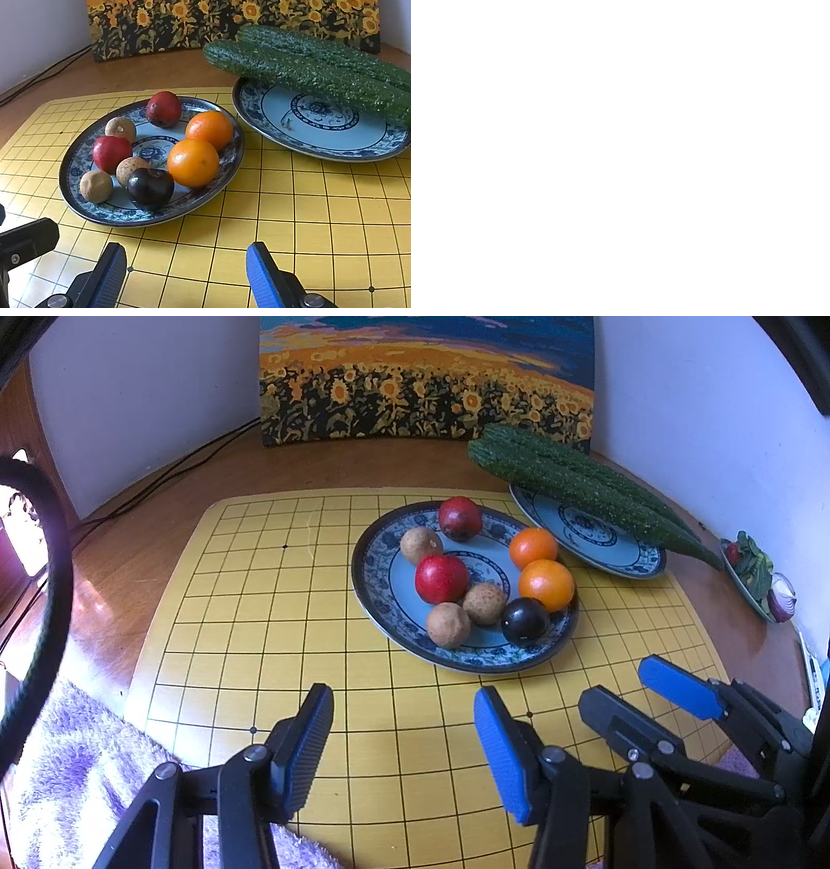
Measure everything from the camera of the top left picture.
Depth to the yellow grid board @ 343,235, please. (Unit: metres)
Somewhere near 0.145 metres.

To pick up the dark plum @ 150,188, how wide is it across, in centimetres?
That'd be about 2.9 centimetres.

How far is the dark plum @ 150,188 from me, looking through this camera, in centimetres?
Maybe 16.0 centimetres.

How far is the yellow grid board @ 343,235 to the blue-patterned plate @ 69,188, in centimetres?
~19.3 centimetres

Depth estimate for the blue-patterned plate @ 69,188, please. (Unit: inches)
Around 7.7 inches.

